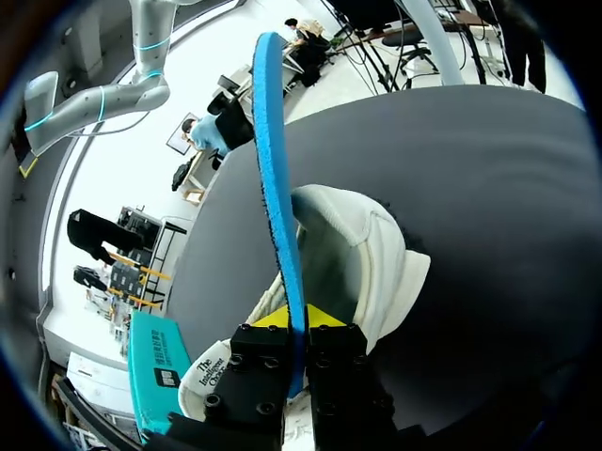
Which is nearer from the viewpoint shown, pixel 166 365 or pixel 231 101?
pixel 166 365

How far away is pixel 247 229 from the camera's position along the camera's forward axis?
38.7 centimetres

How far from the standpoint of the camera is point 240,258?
36.4cm

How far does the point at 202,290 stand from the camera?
0.437m

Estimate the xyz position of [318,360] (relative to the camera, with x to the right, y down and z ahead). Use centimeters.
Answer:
(0.7, 5.0, 6.4)

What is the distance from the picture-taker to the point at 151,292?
7.837ft

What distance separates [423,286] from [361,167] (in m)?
0.171

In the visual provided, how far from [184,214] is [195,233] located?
7.903 feet

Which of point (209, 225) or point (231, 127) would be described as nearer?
point (209, 225)

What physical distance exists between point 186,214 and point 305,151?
2.882 meters

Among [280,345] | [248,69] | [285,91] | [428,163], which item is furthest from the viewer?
[285,91]

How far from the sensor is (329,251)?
118 mm

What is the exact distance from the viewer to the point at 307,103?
2444 millimetres

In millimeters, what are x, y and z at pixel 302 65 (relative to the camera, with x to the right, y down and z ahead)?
(57, -3075, 2749)

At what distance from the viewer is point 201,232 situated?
60.6cm

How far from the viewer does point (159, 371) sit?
263mm

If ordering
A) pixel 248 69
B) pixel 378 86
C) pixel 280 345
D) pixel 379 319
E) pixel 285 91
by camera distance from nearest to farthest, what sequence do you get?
pixel 280 345
pixel 379 319
pixel 378 86
pixel 248 69
pixel 285 91

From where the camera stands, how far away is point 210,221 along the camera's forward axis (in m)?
0.587

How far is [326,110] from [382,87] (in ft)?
5.730

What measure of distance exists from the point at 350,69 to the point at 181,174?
2.780 metres

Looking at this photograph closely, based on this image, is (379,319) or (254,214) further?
(254,214)

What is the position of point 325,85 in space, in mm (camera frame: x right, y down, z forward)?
(391, -2127, 2341)

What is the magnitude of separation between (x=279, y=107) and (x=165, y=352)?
1.794 ft
